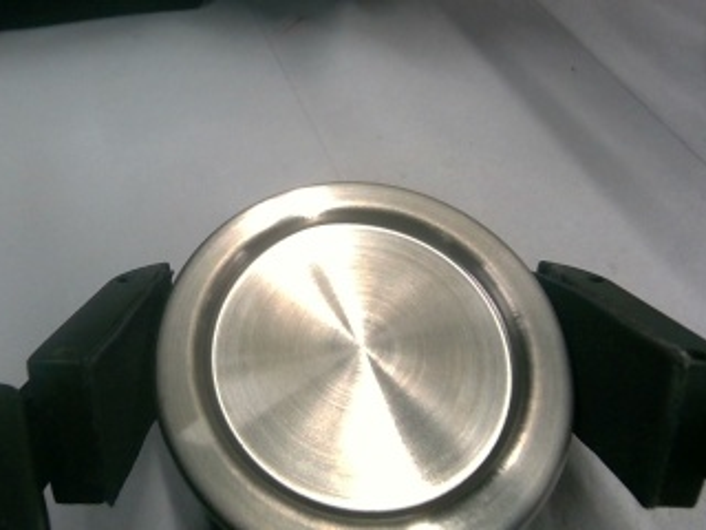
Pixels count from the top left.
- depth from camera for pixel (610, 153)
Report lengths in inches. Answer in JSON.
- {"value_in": 5.4}
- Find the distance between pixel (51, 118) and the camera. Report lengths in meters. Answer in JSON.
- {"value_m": 0.137}
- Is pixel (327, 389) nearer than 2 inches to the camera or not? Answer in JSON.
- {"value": false}
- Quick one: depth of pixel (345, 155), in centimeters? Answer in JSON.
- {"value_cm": 13.3}
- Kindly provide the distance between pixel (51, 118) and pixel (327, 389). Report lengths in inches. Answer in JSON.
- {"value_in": 5.0}
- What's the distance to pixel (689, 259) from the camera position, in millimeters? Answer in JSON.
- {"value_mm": 121}
